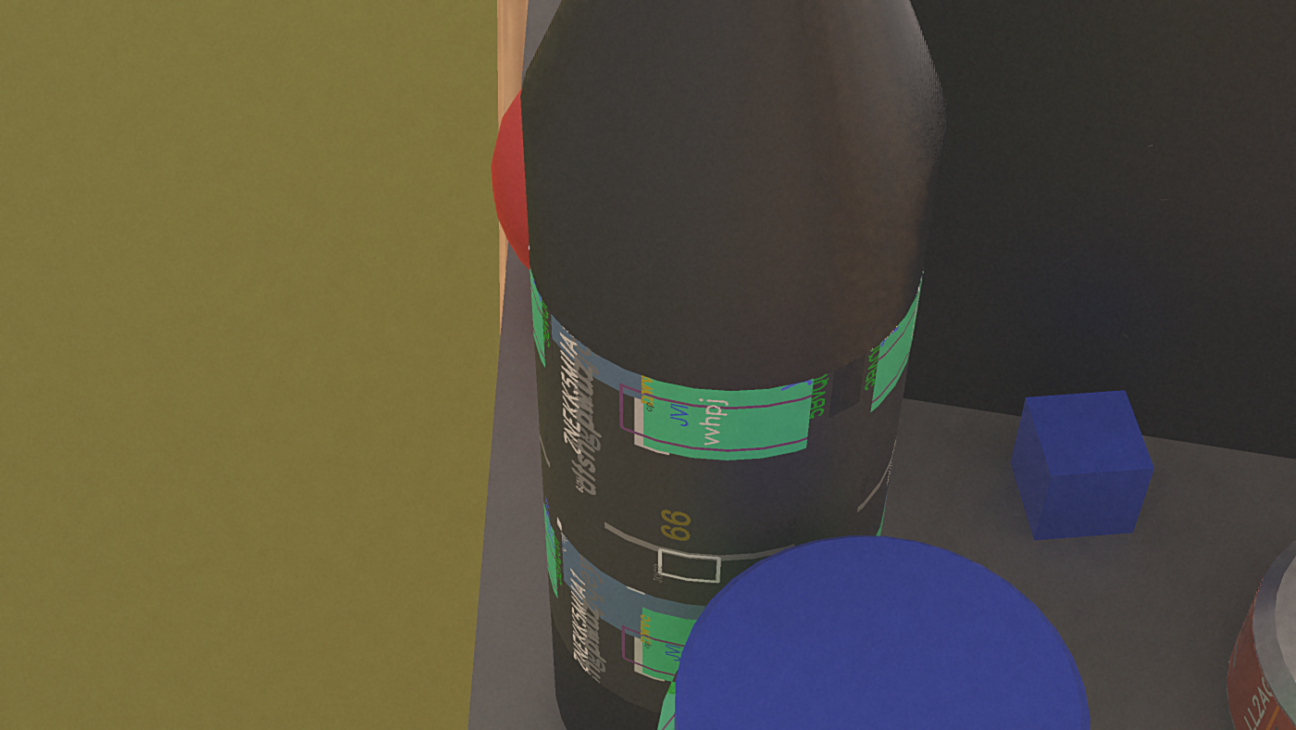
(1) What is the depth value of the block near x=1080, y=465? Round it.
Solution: 19 inches
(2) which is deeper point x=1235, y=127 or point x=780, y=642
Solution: Point x=1235, y=127
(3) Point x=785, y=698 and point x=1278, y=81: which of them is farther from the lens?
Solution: Point x=1278, y=81
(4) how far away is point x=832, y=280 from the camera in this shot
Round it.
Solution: 12 inches
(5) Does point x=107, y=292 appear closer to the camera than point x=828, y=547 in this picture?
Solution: Nope
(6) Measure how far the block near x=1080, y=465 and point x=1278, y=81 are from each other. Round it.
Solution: 4 inches
